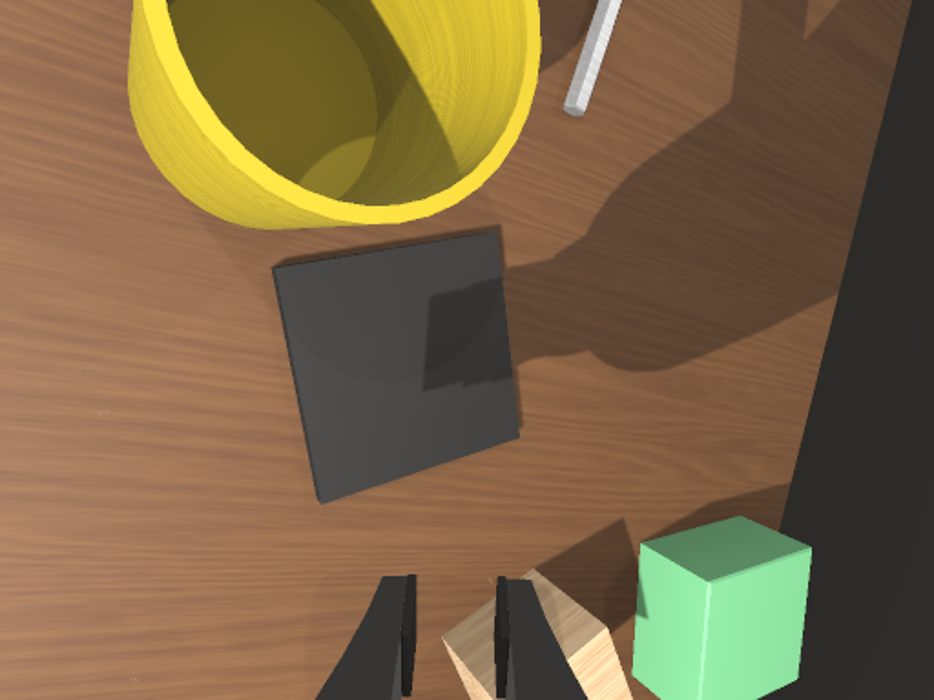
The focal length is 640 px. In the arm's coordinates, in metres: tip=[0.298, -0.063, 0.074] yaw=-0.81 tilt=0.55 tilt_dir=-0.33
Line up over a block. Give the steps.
Block: pixel (570, 631)
Where the gripper would land: (333, 473)
Error right in the image ≈ 0.070 m
Error up in the image ≈ -0.056 m
Image right, in the arm's axes = (cos(yaw), sin(yaw)) = (cos(-0.81), sin(-0.81)) = (0.689, -0.724)
Image up, in the arm's axes = (-sin(yaw), cos(yaw)) = (0.724, 0.689)
Move = error right * image right + error up * image up = 0.070 * (0.689, -0.724) + (-0.056) * (0.724, 0.689) = (0.008, -0.089) m
Target = tip + move = (0.298, -0.063) + (0.008, -0.089) = (0.306, -0.152) m
Distance to move = sqrt(0.008^2 + (-0.089)^2) = 0.089 m
Lined up before the move (within 0.02 m)? 0.089 >= 0.02, so no
